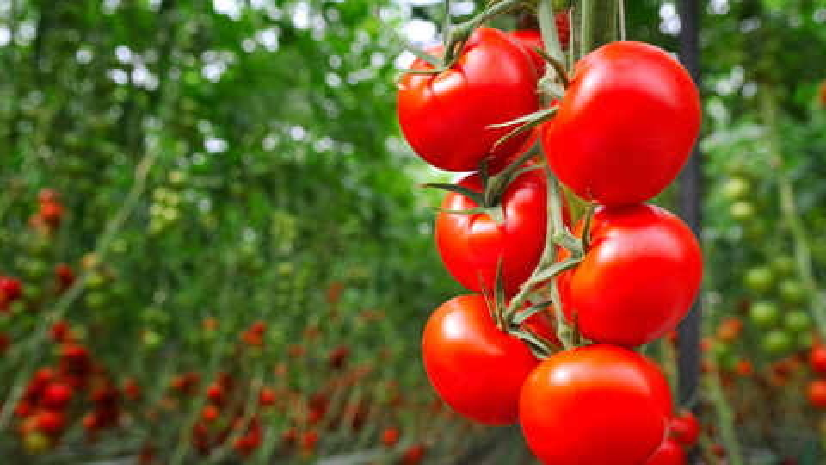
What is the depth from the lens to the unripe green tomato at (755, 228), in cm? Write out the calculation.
Opposite edges: (743, 228), (767, 228)
Real size across the line of sight ≈ 4.7 cm
Apparent size = 767 − 743 = 24 px
Focal length ≈ 530 px
Depth = focal length × real size ÷ apparent size = 530 × 4.7 ÷ 24 = 103.8 cm
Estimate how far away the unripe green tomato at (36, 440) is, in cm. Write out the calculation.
Opposite edges: (22, 441), (50, 441)
Real size across the line of sight ≈ 5.3 cm
Apparent size = 50 − 22 = 28 px
Depth = focal length × real size ÷ apparent size = 530 × 5.3 ÷ 28 = 100.3 cm
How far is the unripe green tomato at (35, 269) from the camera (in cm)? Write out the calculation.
Opposite edges: (23, 269), (50, 269)
Real size across the line of sight ≈ 5.3 cm
Apparent size = 50 − 23 = 27 px
Depth = focal length × real size ÷ apparent size = 530 × 5.3 ÷ 27 = 104.0 cm
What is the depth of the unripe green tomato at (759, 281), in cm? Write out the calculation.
Opposite edges: (743, 279), (774, 279)
Real size across the line of sight ≈ 5.6 cm
Apparent size = 774 − 743 = 31 px
Depth = focal length × real size ÷ apparent size = 530 × 5.6 ÷ 31 = 95.7 cm
